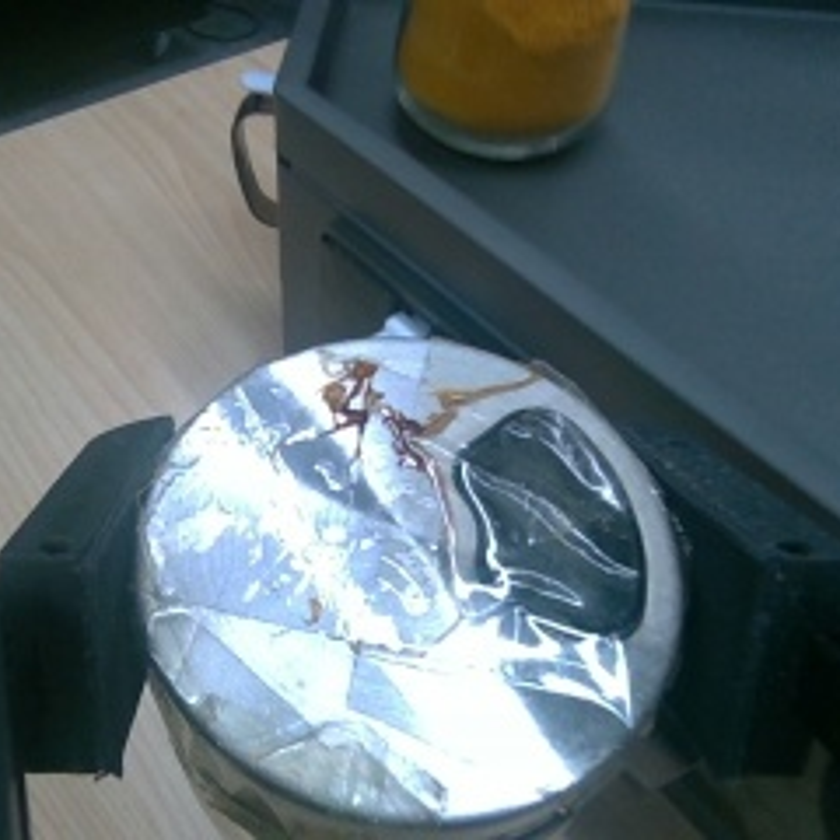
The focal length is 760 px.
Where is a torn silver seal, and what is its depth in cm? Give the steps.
Pixel: (400, 579)
Edge pixels: (141, 588), (680, 588)
Span in the image = 680 - 141 = 539 px
Actual span ~ 5.1 cm
Depth = focal length * actual span / span in the image = 760 * 5.1 / 539 = 7.2 cm
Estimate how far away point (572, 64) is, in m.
0.203
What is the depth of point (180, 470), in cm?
7.9
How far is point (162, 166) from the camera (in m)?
0.436
